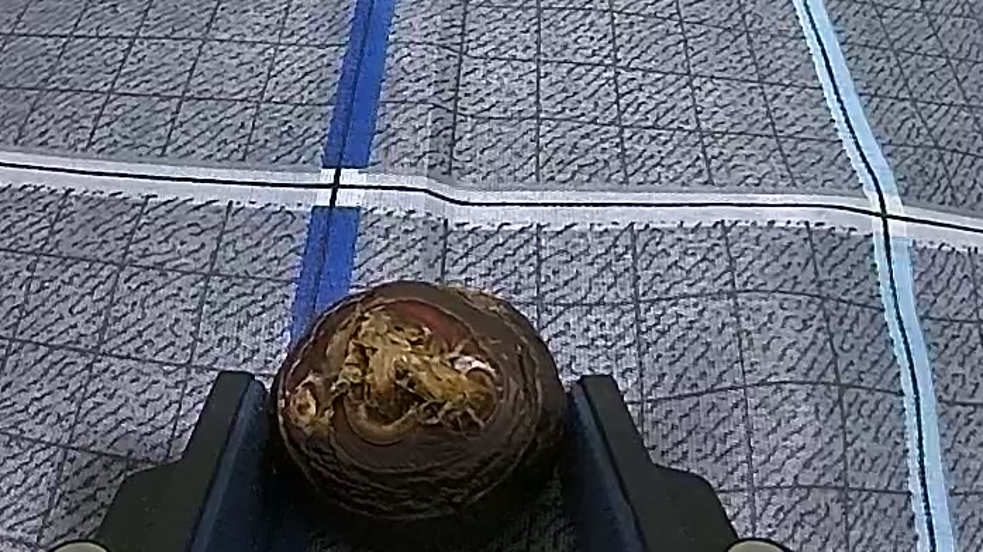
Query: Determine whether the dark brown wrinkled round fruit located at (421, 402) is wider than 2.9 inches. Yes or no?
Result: No.
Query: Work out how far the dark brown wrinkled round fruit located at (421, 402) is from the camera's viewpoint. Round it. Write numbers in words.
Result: Four inches.
